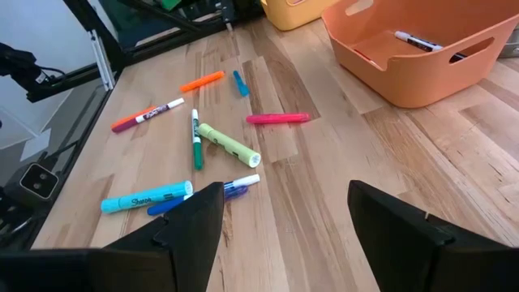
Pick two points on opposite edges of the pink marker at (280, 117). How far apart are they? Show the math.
Real span ~ 8.8 cm
Edges: (246, 119), (309, 117)
Apparent span = sqrt((309 - 246)**2 + (119 - 117)**2) = 63 px
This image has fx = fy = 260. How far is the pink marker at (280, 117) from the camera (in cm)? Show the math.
Distance from the camera = focal length * real span / apparent span = 260 * 8.8 / 63 = 36.3 cm
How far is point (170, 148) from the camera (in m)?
0.394
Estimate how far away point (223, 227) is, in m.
0.272
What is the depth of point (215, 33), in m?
0.684
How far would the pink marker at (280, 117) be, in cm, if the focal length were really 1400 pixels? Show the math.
Distance from the camera = focal length * real span / apparent span = 1400 * 8.8 / 63 = 195.6 cm
